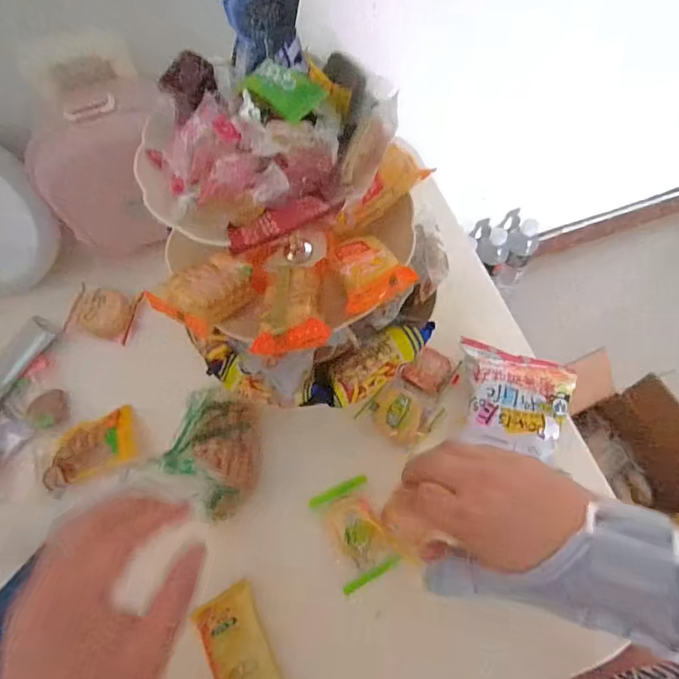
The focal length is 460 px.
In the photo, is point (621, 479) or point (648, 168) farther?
point (648, 168)

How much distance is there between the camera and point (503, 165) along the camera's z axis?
1322 mm

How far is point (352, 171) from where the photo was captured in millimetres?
240

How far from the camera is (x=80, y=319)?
0.49 m

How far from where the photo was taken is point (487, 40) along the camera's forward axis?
1.21 meters

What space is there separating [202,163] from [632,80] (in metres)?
1.32

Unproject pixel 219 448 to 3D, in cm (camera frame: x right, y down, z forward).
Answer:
(-9.9, 9.0, 39.0)

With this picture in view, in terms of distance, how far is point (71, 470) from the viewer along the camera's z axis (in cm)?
41.3

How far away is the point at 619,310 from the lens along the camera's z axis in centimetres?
113.6

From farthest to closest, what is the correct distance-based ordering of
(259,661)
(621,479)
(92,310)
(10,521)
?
1. (621,479)
2. (92,310)
3. (10,521)
4. (259,661)

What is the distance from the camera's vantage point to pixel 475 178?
1.36 m

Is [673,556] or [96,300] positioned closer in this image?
[673,556]

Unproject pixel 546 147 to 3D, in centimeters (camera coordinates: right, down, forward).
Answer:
(58.7, -54.5, 126.6)

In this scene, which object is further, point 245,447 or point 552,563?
point 245,447

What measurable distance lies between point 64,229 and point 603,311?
3.857ft

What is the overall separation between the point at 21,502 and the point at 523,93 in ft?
4.59

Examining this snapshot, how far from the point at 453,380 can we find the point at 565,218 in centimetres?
102.8

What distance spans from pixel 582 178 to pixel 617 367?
519 mm

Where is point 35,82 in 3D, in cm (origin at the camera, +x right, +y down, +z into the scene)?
(-27.8, -23.5, 41.1)

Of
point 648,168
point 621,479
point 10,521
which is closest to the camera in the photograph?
point 10,521

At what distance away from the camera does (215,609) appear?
38.1cm

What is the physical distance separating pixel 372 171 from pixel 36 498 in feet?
1.38

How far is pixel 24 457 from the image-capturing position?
44.3cm
